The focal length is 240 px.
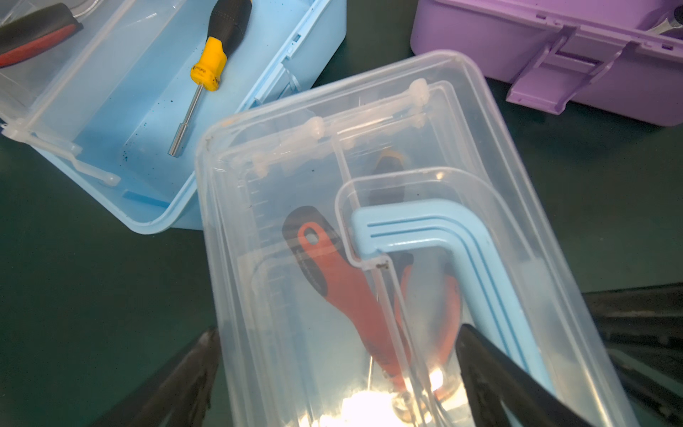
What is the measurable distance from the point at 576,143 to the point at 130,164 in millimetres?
435

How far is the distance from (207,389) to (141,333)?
0.629ft

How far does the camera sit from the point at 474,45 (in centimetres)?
20.9

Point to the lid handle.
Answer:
(425,228)

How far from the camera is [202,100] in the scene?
0.256 meters

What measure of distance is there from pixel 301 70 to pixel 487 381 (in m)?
0.232

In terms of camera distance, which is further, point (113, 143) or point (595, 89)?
point (113, 143)

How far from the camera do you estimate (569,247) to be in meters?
0.202

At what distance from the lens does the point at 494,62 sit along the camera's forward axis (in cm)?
21.4

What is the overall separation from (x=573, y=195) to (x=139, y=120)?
16.93 inches

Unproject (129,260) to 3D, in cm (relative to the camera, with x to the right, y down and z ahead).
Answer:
(-20.3, 4.8, 23.1)

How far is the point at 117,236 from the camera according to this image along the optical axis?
0.775 ft

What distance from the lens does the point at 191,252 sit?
8.94 inches

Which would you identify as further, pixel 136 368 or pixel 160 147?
pixel 160 147

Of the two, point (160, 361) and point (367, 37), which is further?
point (367, 37)

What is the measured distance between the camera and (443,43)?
22.0cm

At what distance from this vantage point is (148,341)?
21.6 centimetres

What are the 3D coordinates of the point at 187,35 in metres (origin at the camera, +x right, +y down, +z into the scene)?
(-0.162, -0.172, 0.254)
